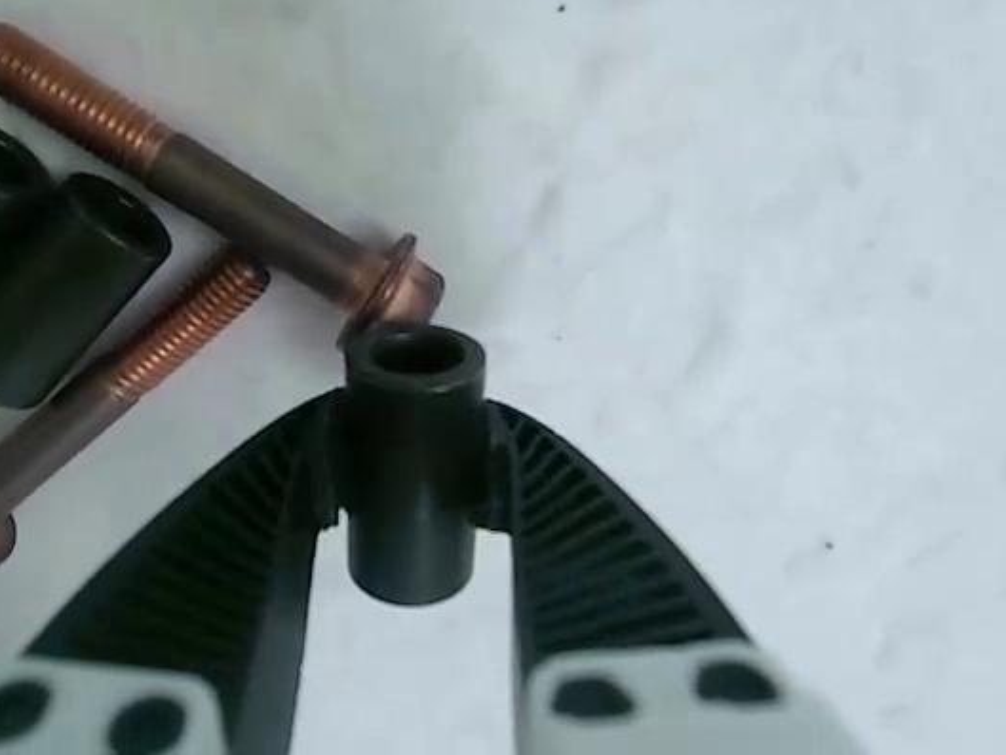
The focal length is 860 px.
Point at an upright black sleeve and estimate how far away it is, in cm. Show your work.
Location: (415, 472)
Edge pixels: (400, 603), (427, 326)
Apparent size = √((427 - 400)² + (603 - 326)²) = 278 px
Actual size ≈ 4.0 cm
Distance from the camera = focal length · actual size / apparent size = 860 · 4.0 / 278 = 12.4 cm
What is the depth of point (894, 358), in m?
0.145
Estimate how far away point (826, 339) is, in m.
0.144
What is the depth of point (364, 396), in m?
0.114
